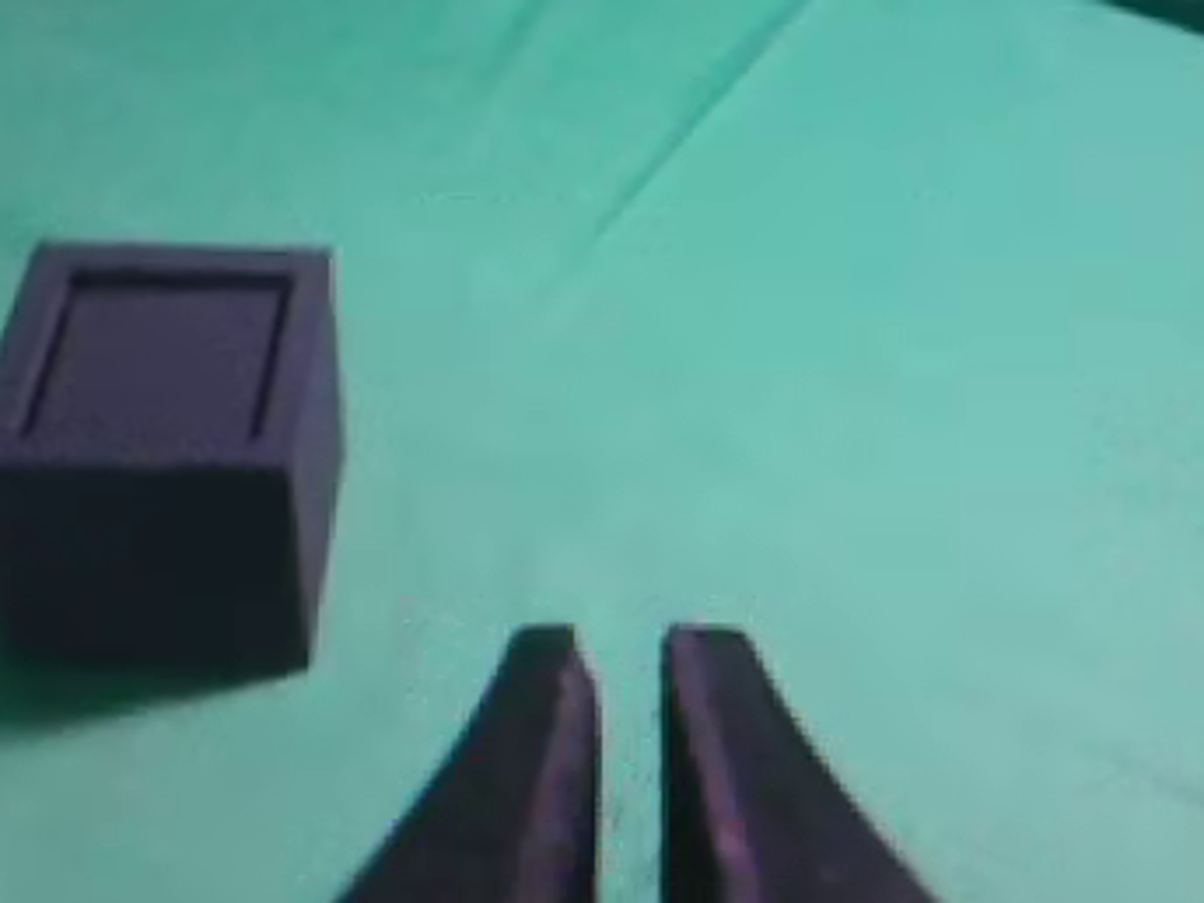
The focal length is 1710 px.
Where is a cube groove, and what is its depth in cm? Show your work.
Location: (141, 505)
Edges: (143, 675), (154, 245)
Apparent size = sqrt((154 - 143)^2 + (675 - 245)^2) = 430 px
Real size ≈ 11.9 cm
Distance from the camera = focal length * real size / apparent size = 1710 * 11.9 / 430 = 47.3 cm
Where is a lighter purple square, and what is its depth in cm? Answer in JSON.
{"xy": [159, 362], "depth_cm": 45.6}
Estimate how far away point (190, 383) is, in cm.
45.1
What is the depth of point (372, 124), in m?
0.671
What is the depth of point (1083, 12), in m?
0.752
